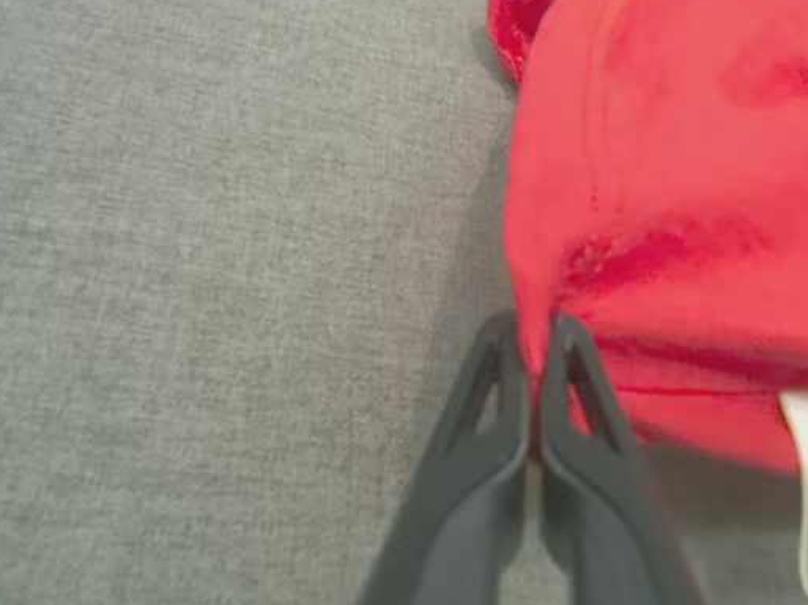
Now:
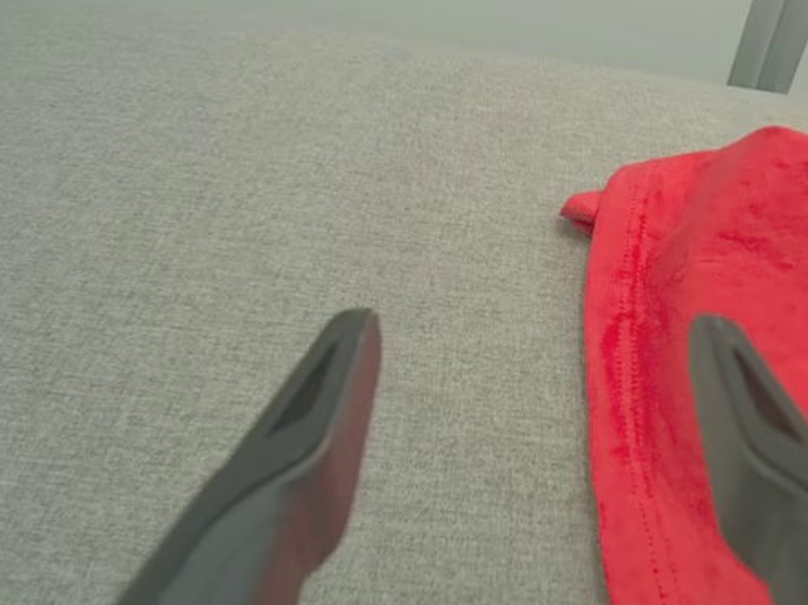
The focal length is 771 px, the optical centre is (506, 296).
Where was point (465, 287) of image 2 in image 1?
[293, 121]
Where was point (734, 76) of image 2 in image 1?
out of view
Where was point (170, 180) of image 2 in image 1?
out of view
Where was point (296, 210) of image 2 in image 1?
out of view
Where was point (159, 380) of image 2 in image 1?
out of view
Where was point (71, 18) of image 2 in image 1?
out of view
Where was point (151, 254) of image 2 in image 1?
out of view
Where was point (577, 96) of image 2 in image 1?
out of view
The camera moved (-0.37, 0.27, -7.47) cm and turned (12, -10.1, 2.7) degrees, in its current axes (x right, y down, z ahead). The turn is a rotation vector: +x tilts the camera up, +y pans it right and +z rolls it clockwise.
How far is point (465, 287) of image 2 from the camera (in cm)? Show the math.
Same point in image 1: (293, 121)
Lens distortion: small
With the camera's turn undone = (293, 121) rotated by (-12, 10.1, -2.7) degrees = (434, 295)
Parallax in x = 434 - 465 = -31 px
Pixels from centre = 434 - 506 = -72 px
Depth = (focal length * move right - pixels from centre * move ahead) / parallax = (771 * (-0.37) - (-72) * (-7.47)) / (-31) = (-285.27 - 537.84) / (-31) = -823.11 / (-31) = 26.6 cm
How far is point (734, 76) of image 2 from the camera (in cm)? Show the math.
Same point in image 1: out of view, so can't triangulate
Depth by eye ~ 78.1 cm
